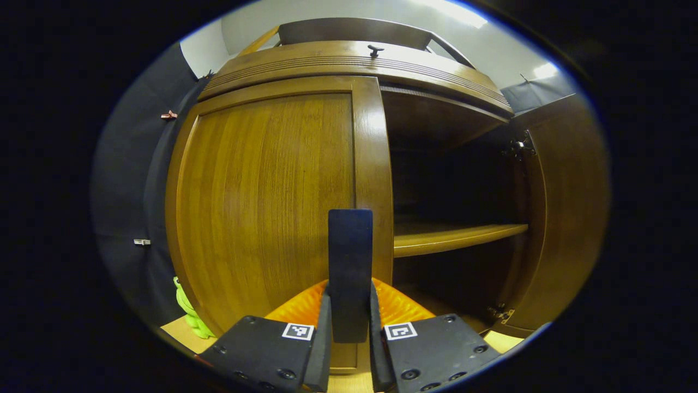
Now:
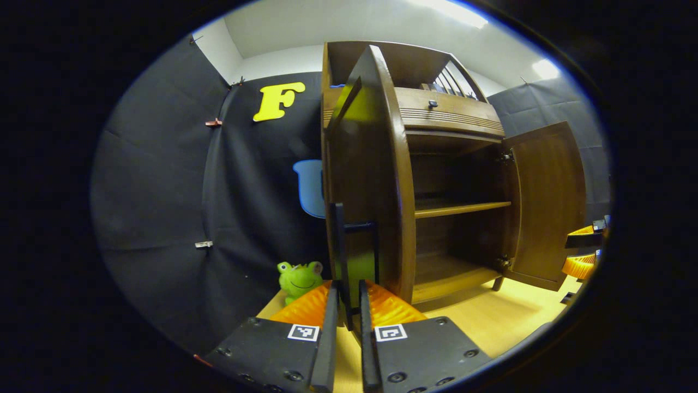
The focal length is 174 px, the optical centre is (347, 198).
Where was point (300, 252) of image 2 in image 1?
hidden
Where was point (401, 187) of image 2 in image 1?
moved
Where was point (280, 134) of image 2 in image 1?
hidden
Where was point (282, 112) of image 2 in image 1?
hidden
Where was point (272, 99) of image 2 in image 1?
hidden
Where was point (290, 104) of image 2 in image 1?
hidden
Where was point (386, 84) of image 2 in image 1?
moved
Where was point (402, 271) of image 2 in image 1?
moved
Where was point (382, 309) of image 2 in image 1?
on the gripper
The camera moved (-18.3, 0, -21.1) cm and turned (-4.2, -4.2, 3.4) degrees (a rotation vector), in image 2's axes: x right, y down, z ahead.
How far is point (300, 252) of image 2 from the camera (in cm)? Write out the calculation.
Same point in image 1: hidden, so can't triangulate
Estimated depth ≈ 79.6 cm
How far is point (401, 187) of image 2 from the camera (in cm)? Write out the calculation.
Same point in image 1: it moved, so can't triangulate
Estimated depth ≈ 10.6 cm
